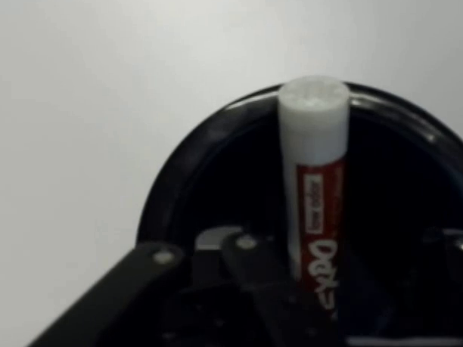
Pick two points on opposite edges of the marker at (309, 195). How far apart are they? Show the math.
Physical size ≈ 1.6 cm
Edge pixels: (285, 195), (342, 197)
Size in pixels = sqrt((342 - 285)^2 + (197 - 195)^2) = 57 px
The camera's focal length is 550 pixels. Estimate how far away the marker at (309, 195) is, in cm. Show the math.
Distance from the camera = focal length * physical size / size in pixels = 550 * 1.6 / 57 = 15.4 cm
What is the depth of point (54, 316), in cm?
23.3
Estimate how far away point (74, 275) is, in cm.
23.6
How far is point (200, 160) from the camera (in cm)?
15.6
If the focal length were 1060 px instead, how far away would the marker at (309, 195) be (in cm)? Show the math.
Distance from the camera = focal length * physical size / size in pixels = 1060 * 1.6 / 57 = 29.8 cm
